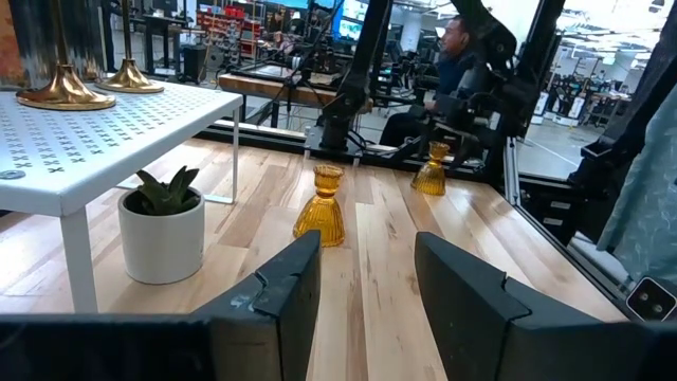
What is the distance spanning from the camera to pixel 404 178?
75.6 centimetres

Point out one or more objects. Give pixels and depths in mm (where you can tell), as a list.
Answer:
- seated person (455, 64)
- wooden desk (391, 266): 429 mm

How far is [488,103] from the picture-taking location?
65.5 centimetres

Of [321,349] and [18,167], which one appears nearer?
[18,167]

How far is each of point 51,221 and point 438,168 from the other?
600 millimetres

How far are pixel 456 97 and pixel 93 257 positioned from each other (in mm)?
621

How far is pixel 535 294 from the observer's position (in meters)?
0.066

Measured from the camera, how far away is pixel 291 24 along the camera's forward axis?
2.747 m

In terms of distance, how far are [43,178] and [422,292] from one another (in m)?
0.197

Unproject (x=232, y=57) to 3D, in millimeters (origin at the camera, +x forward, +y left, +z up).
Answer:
(2730, 875, 1091)

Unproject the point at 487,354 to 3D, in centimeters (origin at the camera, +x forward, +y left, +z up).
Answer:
(6.5, -2.8, -3.1)

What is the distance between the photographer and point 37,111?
271mm

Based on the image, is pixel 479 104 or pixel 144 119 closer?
pixel 144 119

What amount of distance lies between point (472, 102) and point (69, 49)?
0.597 metres

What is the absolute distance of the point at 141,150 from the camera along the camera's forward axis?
231mm

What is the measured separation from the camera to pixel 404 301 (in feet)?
1.208

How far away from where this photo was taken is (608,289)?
0.450 meters

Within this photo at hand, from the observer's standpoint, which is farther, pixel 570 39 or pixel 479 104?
pixel 570 39
